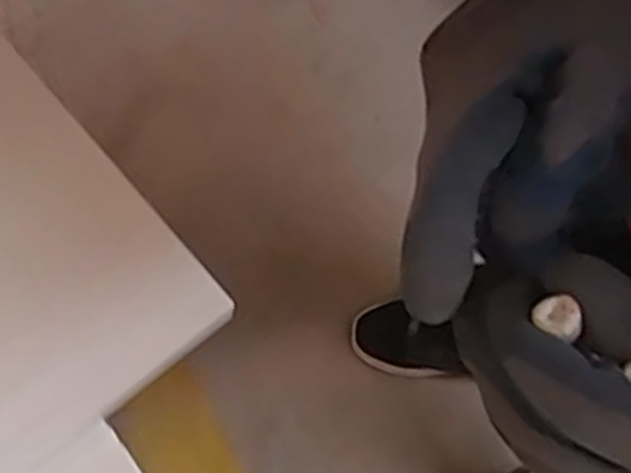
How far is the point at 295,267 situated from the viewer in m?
1.125

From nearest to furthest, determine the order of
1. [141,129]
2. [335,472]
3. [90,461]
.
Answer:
[90,461]
[335,472]
[141,129]

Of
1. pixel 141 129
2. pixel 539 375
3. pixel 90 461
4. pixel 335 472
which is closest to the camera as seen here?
pixel 539 375

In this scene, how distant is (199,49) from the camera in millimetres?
1278

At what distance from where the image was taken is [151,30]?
4.168ft

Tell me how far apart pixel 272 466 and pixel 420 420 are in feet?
0.675

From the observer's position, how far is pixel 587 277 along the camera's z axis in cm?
24.7

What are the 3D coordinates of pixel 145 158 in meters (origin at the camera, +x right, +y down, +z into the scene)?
(-0.247, -0.114, 1.185)

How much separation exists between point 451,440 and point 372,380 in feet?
0.414

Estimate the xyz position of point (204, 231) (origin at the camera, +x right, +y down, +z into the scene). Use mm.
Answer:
(-155, -7, 1138)

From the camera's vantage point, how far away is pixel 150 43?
4.138 ft

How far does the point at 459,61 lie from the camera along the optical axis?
272 millimetres

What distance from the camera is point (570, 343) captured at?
24.8cm

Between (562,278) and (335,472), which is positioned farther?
(335,472)

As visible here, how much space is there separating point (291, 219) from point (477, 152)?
901 millimetres

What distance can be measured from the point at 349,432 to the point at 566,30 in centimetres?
85.5

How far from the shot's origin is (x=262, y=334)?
3.508 ft

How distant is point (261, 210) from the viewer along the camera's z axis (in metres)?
1.165

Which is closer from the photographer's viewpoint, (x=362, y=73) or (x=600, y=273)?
(x=600, y=273)

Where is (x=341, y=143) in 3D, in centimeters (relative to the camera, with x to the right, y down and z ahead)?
(3.5, -13.6, 122.7)

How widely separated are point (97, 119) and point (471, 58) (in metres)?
1.001

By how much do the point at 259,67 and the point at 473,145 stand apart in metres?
1.048
